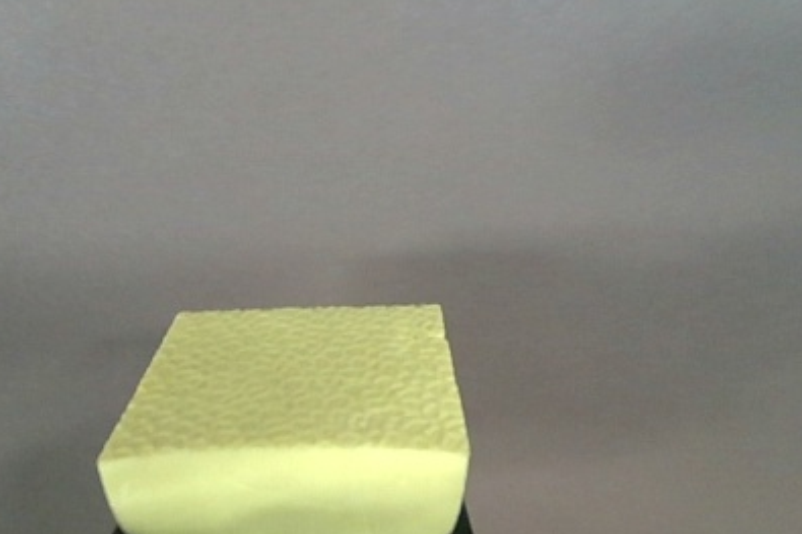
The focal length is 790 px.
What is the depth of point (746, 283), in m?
0.250
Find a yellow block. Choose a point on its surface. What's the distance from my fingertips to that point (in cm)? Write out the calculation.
Where the fingertips would meet: pixel (300, 510), depth ≈ 16.4 cm
Yellow block: pixel (287, 455), depth ≈ 11.6 cm
Ahead = object depth - fingertip depth = 11.6 - 16.4 = -4.8 cm
Right of the fingertips ≈ 0.1 cm
Down from the fingertips ≈ -2.6 cm
Distance = √(ahead² + right² + down²) = √((-4.8)² + 0.1² + (-2.6)²) = 5.5 cm
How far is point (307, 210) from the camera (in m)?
0.247
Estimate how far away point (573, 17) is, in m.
0.236
